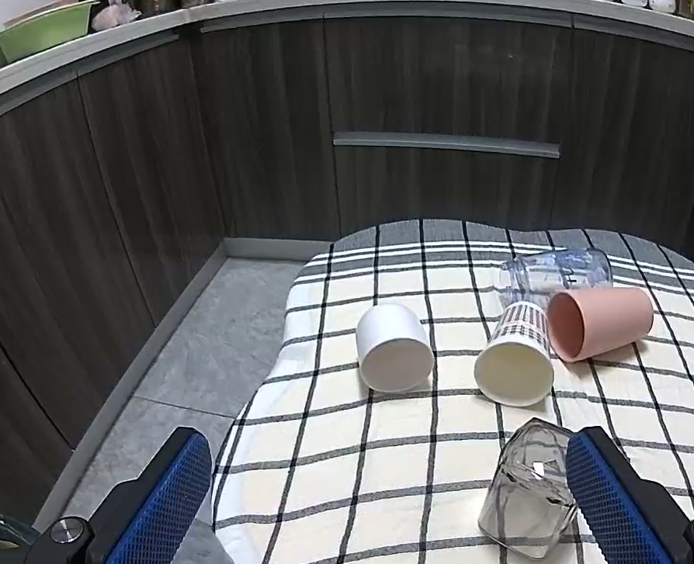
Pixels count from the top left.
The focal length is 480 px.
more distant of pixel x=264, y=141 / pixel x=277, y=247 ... pixel x=277, y=247
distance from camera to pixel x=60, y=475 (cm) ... 82
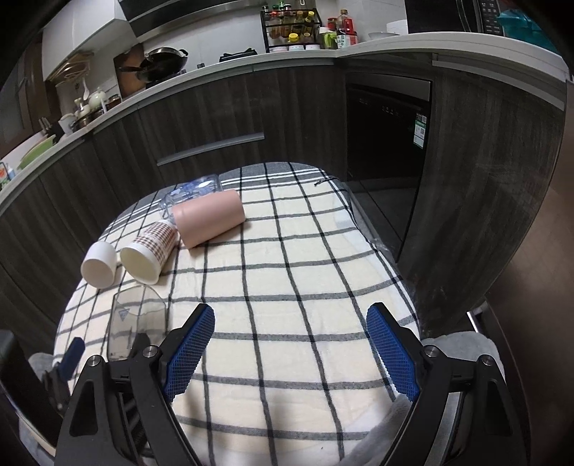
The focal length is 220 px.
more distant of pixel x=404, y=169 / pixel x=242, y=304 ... pixel x=404, y=169
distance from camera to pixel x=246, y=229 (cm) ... 36
